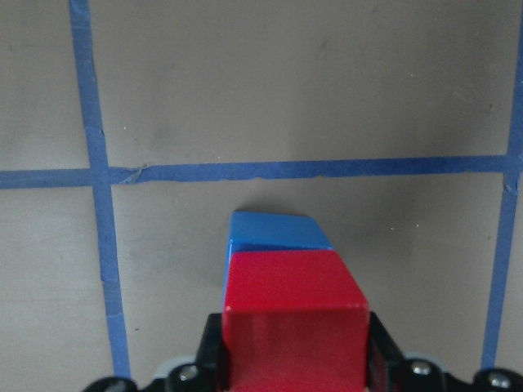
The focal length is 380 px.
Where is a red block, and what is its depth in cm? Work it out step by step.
Location: (295, 322)
Opposite edges: (222, 320), (368, 320)
Span in the image = 368 - 222 = 146 px
Actual span ≈ 4.9 cm
Depth = focal length * actual span / span in the image = 380 * 4.9 / 146 = 12.8 cm
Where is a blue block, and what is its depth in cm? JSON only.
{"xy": [255, 232], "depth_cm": 18.4}
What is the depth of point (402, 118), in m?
0.21
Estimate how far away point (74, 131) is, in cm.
20.1
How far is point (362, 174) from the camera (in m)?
0.22
